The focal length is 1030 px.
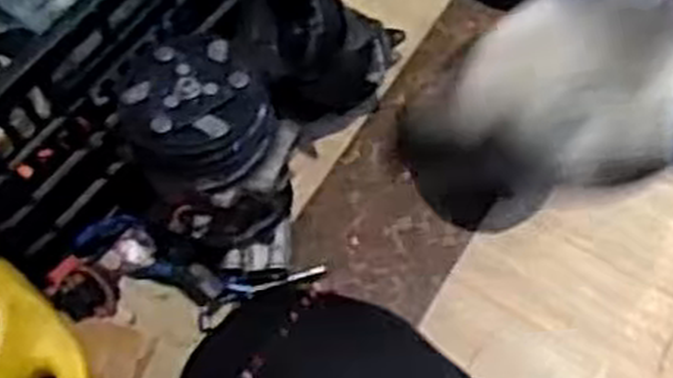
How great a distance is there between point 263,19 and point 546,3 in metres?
0.542

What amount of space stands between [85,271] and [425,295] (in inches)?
11.91

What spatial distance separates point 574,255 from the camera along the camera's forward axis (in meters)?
0.924

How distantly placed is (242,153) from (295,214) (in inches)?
5.95

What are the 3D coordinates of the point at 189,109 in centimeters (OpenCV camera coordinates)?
(-11.2, -6.2, 79.7)

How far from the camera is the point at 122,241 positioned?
3.159ft

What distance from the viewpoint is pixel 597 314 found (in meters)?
0.895

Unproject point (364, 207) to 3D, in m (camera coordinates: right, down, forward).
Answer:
(0.027, 0.016, 0.956)

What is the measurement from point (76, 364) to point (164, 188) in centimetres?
16.0

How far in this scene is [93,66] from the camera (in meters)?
0.804

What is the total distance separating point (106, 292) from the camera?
0.953m

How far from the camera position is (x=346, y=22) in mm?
919

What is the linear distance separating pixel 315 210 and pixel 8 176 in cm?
28.8

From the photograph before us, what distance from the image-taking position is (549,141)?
0.388 m

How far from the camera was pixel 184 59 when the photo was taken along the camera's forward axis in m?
0.822

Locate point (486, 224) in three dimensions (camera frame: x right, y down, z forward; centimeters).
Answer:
(13.9, 3.3, 94.8)

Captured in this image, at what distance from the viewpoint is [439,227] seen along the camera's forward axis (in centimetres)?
94.7

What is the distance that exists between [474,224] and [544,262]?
0.240 feet
